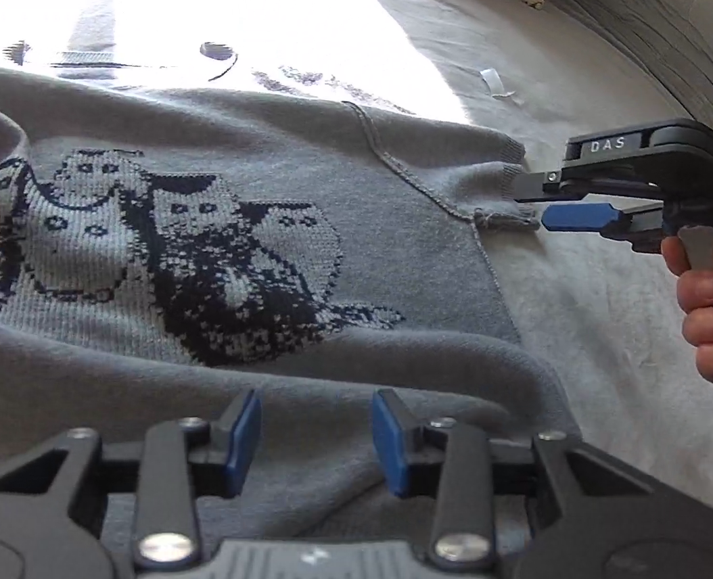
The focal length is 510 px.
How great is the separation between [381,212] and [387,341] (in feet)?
0.324

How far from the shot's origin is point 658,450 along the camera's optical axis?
272 mm

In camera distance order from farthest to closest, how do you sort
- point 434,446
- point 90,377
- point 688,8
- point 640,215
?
point 688,8 → point 640,215 → point 90,377 → point 434,446

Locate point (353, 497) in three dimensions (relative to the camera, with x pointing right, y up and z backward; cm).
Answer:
(0.0, -8.6, -19.9)

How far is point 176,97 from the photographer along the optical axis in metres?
0.318

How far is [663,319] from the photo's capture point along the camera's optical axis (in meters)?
0.352

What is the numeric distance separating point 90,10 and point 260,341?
388mm

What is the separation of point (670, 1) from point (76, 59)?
93.8 centimetres

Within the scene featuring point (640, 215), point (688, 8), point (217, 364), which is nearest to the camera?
point (217, 364)

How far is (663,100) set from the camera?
67.1 centimetres

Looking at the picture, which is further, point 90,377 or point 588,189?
point 588,189

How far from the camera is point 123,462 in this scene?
0.285ft

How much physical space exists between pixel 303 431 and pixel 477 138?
0.283 metres

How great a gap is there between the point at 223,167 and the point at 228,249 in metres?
0.070

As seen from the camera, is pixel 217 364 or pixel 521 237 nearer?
pixel 217 364

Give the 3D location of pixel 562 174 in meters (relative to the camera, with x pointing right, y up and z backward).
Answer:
(0.119, 0.065, -0.269)

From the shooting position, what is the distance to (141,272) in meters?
0.234

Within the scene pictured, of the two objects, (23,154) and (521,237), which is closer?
(23,154)

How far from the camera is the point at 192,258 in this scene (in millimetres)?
247

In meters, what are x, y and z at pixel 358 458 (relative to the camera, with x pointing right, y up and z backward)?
(0.002, -0.071, -0.207)

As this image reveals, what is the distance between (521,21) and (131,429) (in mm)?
783

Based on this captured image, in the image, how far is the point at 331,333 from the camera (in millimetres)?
249

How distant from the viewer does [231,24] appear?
16.72 inches
